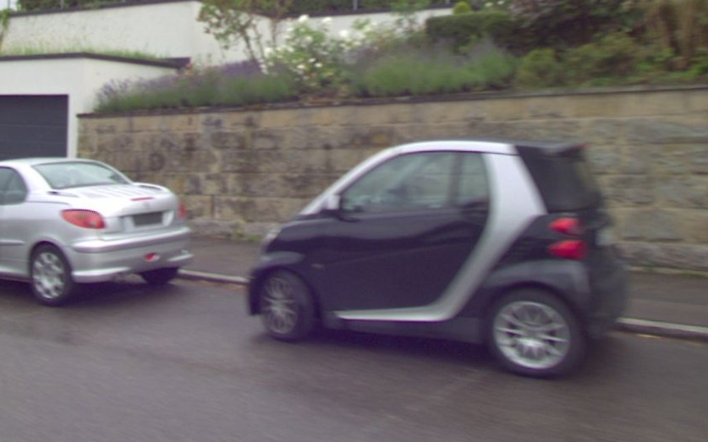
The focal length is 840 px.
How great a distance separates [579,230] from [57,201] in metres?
4.66

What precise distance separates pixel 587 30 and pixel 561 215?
6.96 metres

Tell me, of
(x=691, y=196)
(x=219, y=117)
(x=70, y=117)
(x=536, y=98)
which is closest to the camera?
(x=691, y=196)

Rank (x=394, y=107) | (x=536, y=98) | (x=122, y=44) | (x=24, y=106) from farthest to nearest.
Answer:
1. (x=122, y=44)
2. (x=24, y=106)
3. (x=394, y=107)
4. (x=536, y=98)

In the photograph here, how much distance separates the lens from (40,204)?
7768 millimetres

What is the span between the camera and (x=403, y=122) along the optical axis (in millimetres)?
10635

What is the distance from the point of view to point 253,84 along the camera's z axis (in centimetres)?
1183

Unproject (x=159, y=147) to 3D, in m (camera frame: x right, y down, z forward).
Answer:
(-2.95, -1.08, 12.55)

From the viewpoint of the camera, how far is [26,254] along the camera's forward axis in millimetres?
7785

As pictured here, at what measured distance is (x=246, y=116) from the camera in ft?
38.6

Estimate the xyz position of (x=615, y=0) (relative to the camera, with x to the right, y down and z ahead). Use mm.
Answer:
(3381, -2838, 11525)

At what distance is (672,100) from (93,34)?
12.1 meters

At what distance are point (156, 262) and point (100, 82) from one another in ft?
22.1

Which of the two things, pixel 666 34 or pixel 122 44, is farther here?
pixel 122 44

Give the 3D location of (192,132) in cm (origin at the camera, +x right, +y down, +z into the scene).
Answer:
(-239, -127, 1224)

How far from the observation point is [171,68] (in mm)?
15360

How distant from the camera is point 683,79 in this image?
939 cm

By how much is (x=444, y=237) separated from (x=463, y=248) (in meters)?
0.16

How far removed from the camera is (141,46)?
16.5m

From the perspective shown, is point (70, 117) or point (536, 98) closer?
point (536, 98)

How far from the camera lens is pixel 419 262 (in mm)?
5883

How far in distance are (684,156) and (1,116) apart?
11587 millimetres
